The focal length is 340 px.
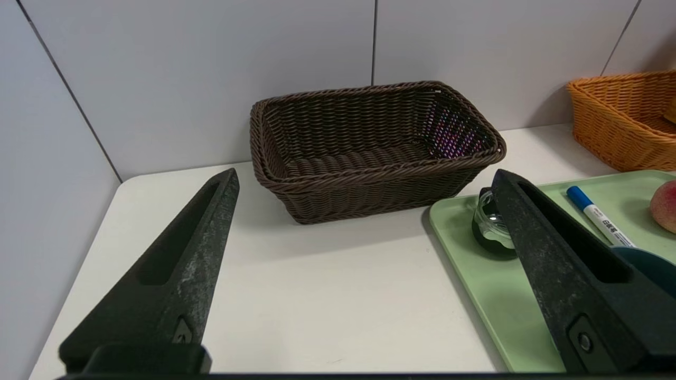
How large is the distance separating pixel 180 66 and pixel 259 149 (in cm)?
16.6

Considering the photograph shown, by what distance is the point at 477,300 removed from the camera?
0.34 meters

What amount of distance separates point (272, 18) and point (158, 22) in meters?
0.14

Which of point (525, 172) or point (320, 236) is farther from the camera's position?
point (525, 172)

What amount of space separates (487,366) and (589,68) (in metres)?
0.52

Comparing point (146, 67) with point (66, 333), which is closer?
point (66, 333)

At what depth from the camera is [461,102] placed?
18.62 inches

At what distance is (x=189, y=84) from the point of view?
1.496ft

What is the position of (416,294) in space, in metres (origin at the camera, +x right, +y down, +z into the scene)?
(0.086, 0.113, 0.359)

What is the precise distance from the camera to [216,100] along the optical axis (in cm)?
47.7

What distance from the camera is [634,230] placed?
1.354 feet

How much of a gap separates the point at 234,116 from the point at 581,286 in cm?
48.4

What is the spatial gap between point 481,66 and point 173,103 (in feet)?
1.50

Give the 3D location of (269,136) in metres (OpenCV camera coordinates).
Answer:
(-0.091, -0.071, 0.476)

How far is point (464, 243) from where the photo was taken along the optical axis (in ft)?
1.33

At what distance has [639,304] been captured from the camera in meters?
0.07

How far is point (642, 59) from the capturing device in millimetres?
566

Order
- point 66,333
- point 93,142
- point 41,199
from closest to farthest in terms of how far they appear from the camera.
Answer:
point 66,333, point 41,199, point 93,142

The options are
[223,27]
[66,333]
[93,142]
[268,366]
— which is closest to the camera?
[268,366]

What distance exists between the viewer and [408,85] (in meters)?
0.51

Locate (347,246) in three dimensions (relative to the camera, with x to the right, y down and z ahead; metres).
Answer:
(0.015, 0.071, 0.410)

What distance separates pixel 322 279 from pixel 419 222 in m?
0.15
